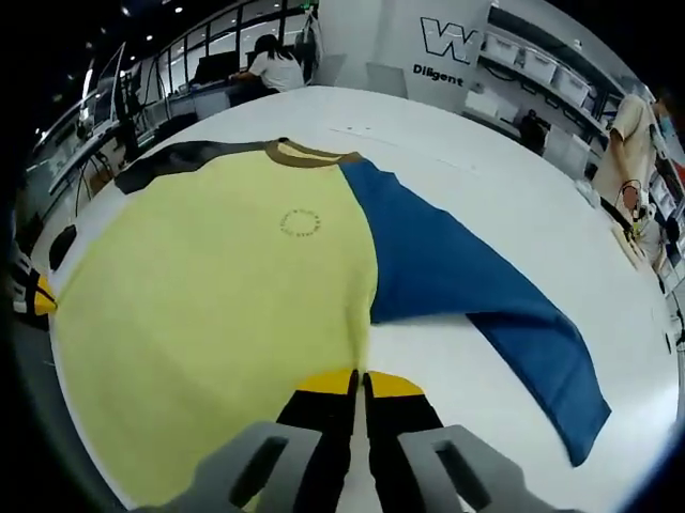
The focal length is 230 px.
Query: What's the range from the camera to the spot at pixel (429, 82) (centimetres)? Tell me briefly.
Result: The distance from the camera to the spot at pixel (429, 82) is 165.7 centimetres.
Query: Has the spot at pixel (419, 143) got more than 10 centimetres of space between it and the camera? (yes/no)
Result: Yes
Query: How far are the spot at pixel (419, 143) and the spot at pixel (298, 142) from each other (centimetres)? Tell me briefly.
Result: distance from the spot at pixel (419, 143) to the spot at pixel (298, 142) is roughly 20.9 centimetres
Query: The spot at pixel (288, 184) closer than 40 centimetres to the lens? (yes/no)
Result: Yes
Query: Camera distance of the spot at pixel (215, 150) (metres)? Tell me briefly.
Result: Measured from the camera, the spot at pixel (215, 150) is 0.265 metres away.
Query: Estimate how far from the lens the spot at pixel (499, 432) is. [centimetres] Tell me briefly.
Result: The distance from the camera to the spot at pixel (499, 432) is 9.6 centimetres.
